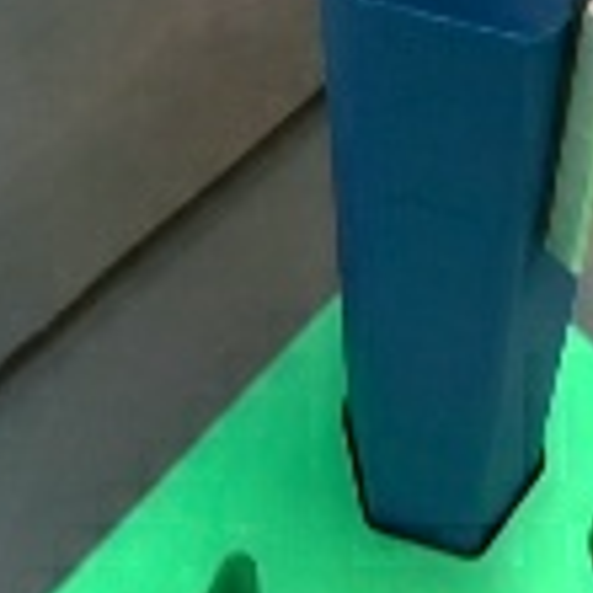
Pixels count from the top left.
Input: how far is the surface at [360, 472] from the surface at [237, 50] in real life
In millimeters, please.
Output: 172 mm.
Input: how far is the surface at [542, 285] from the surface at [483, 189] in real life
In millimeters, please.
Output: 25 mm.
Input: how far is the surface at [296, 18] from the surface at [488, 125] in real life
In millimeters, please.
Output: 238 mm.
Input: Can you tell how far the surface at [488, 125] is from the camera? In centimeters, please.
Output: 11.3 cm.
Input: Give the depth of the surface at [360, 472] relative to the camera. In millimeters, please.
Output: 195 mm.
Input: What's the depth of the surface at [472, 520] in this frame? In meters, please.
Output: 0.175 m.
